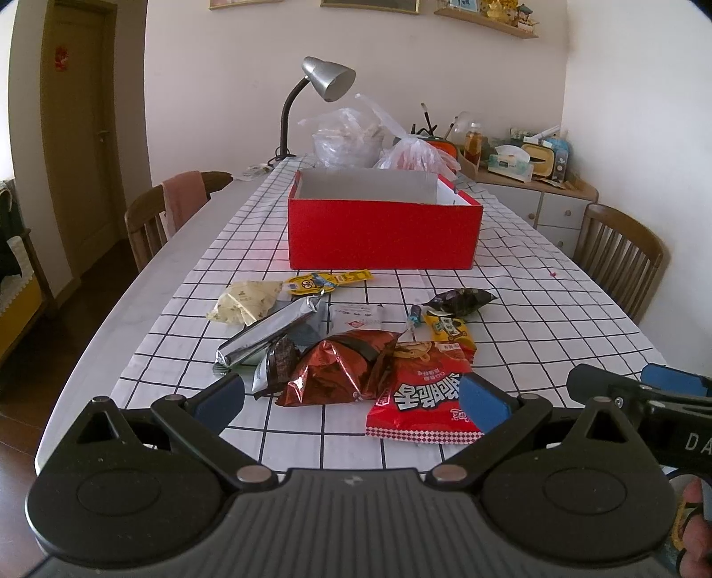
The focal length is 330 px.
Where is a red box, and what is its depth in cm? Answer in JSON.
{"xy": [349, 217], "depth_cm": 43.0}
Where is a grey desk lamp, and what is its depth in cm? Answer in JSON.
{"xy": [332, 79], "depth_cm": 82.8}
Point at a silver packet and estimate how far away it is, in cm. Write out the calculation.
Position in the image: (270, 328)
Endpoints: (215, 360), (320, 299)
Apparent size = sqrt((320 - 215)^2 + (360 - 299)^2) = 121 px
True size: about 11.0 cm
Distance = focal length * true size / apparent size = 330 * 11.0 / 121 = 30.0 cm
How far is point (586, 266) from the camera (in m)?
1.103
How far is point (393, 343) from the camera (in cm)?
28.0
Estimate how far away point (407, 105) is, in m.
1.142
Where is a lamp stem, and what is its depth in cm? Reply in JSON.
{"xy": [297, 89], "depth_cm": 93.9}
